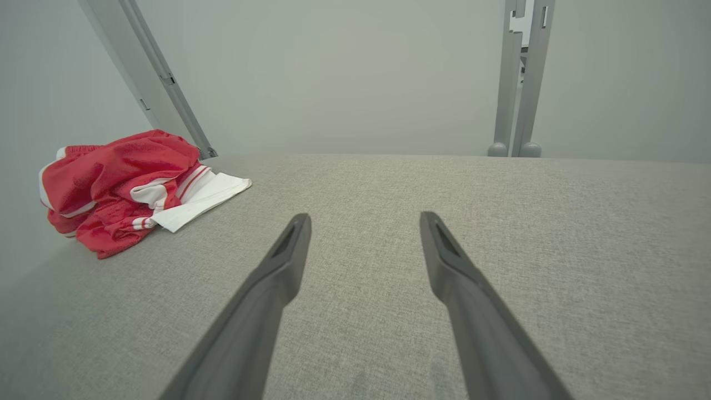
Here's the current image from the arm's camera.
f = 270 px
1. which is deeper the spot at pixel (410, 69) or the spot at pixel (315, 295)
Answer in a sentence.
That would be the spot at pixel (410, 69).
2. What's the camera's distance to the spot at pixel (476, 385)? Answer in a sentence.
That's 61 millimeters.
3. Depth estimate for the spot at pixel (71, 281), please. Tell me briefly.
Depth: 317 millimeters.
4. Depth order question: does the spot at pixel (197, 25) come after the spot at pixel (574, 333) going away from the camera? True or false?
true
